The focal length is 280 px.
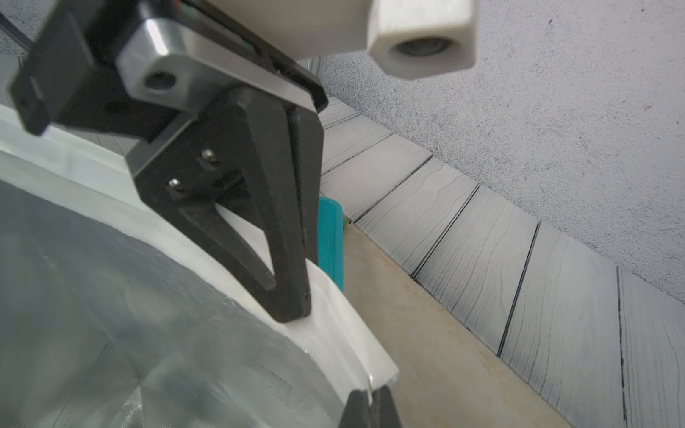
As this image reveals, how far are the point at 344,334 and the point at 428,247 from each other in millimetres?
527

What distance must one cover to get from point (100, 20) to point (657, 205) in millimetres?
564

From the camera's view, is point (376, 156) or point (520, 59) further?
point (376, 156)

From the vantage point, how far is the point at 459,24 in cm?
7.4

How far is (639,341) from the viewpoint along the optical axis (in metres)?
0.366

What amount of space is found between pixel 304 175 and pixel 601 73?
0.488 m

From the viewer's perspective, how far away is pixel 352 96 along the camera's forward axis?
74.0 cm

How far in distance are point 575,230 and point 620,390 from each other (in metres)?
0.227

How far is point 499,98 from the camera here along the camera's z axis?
48.3 cm

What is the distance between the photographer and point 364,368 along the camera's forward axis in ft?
0.302

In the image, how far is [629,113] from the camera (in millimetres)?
363

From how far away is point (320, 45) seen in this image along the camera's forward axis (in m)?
0.112

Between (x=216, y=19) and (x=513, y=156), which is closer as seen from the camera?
(x=216, y=19)

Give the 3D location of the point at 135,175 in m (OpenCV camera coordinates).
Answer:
(-0.077, -0.013, 0.114)

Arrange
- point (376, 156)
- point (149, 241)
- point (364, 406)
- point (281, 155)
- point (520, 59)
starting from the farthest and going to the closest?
point (376, 156), point (520, 59), point (149, 241), point (281, 155), point (364, 406)

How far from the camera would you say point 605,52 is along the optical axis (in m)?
0.371

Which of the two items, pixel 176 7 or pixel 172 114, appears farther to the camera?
pixel 172 114

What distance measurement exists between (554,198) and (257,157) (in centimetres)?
51.6

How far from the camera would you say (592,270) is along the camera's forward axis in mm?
410

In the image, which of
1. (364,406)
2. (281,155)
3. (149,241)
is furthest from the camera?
(149,241)

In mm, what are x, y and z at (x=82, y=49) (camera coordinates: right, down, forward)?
(-64, -38, 79)

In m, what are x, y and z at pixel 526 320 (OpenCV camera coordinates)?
(0.322, 0.173, 0.462)

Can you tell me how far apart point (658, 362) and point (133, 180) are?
0.605 m
